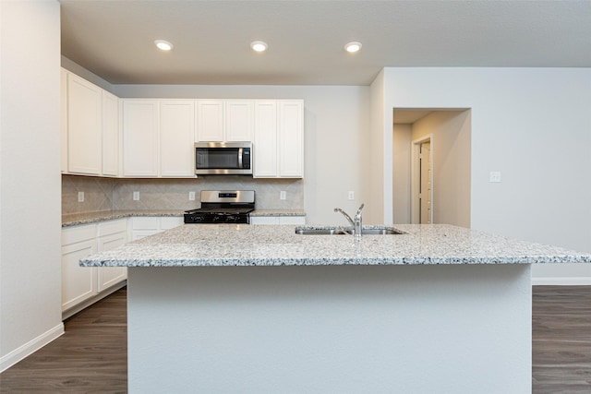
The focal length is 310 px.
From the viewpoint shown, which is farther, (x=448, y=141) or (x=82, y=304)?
(x=448, y=141)

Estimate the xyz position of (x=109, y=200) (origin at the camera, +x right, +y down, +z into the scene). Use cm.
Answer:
(-245, 5, 402)

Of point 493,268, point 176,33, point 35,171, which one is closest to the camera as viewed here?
point 493,268

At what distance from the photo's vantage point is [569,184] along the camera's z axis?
11.9ft

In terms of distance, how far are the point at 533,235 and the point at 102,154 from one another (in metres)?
5.03

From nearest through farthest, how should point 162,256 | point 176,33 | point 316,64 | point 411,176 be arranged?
1. point 162,256
2. point 176,33
3. point 316,64
4. point 411,176

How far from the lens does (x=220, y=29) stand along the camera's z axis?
2.67 m

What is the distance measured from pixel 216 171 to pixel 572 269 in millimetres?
4418

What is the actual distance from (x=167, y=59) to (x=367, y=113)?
2.56 m

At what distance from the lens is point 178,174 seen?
3809 mm

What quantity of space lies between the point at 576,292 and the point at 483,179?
5.16 feet

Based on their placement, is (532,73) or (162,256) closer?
(162,256)

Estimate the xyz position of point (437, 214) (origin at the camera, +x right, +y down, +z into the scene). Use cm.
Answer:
(211, 26, 456)

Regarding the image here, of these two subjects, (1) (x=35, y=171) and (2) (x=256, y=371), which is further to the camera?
(1) (x=35, y=171)

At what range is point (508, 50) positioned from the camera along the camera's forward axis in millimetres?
3100

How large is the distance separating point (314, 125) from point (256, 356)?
10.7 feet

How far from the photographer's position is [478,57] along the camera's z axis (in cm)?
326

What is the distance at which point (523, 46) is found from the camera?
3.02 m

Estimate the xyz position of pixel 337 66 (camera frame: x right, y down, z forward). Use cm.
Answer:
(48, -148, 348)

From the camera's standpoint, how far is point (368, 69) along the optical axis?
357 cm

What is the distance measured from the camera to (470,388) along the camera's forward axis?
1.51m

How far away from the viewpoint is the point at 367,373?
150cm

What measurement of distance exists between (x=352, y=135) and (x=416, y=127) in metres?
2.12
